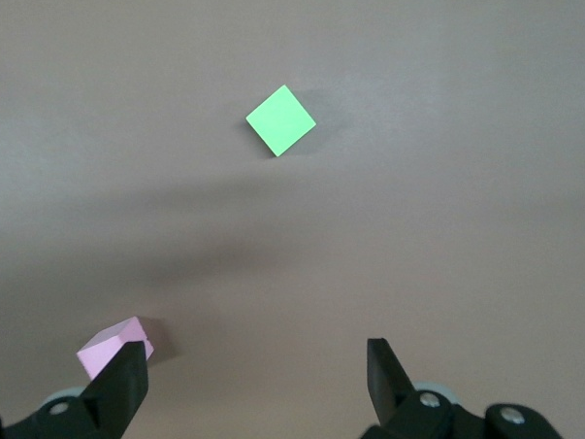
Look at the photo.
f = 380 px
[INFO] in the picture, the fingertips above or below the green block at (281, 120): below
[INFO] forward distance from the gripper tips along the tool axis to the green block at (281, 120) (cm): 29.6
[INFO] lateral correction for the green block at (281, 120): right
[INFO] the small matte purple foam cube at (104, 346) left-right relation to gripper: left
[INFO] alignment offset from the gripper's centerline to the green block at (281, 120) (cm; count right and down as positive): (1.2, -12.8)
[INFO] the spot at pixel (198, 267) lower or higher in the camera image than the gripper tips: higher
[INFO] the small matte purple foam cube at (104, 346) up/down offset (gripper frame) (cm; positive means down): 15.6
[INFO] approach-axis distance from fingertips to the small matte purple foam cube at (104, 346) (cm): 30.5
